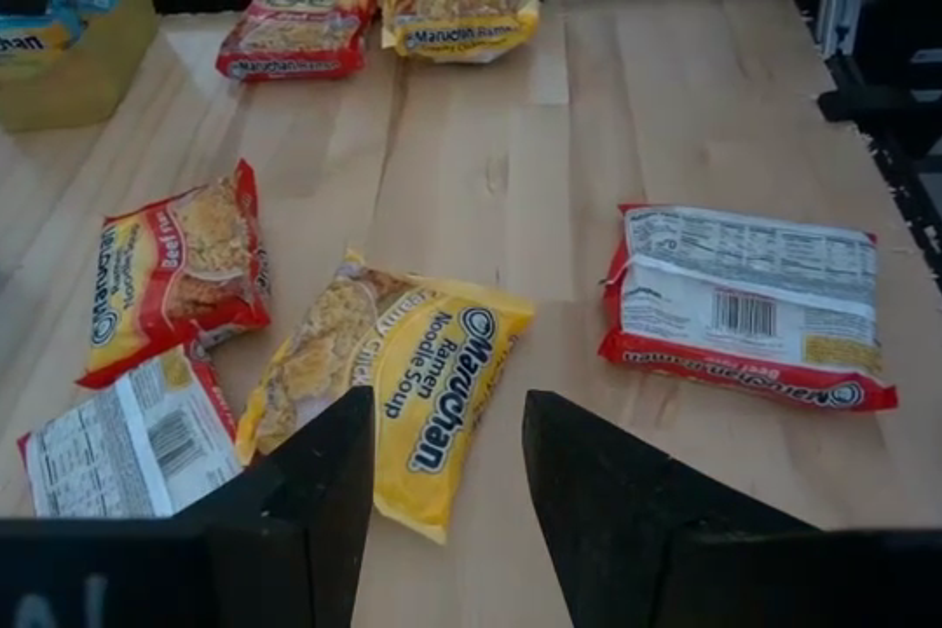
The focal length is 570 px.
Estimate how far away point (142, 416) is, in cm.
29.0
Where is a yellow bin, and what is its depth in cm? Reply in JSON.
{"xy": [70, 96], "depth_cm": 47.3}
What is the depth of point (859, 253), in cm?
30.0
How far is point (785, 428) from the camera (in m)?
0.285
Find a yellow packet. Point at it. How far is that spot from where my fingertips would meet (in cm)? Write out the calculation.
Where the fingertips would meet: at (457, 419), depth: about 11.0 cm
Yellow packet: at (407, 334), depth: about 29.1 cm
Forward = object depth - fingertip depth = 29.1 - 11.0 = 18.1 cm
Right of the fingertips: about -0.9 cm
Down from the fingertips: about -1.2 cm
Distance = sqrt(forward^2 + right^2 + down^2) = sqrt(18.1^2 + (-0.9)^2 + (-1.2)^2) = 18.2 cm
